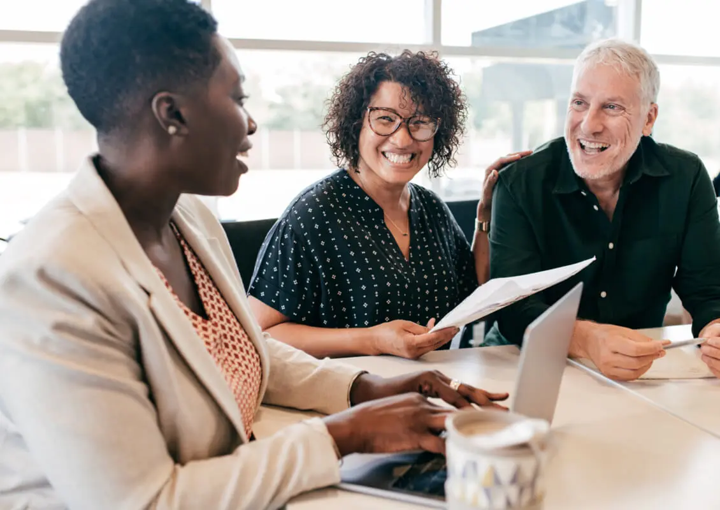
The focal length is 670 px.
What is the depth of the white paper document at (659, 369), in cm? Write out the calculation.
Edges: (579, 361), (700, 357)
Real size ≈ 26.8 cm
Size in the image = √((700 − 579)² + (361 − 357)²) = 121 px
Depth = focal length × real size ÷ size in the image = 670 × 26.8 ÷ 121 = 148.4 cm
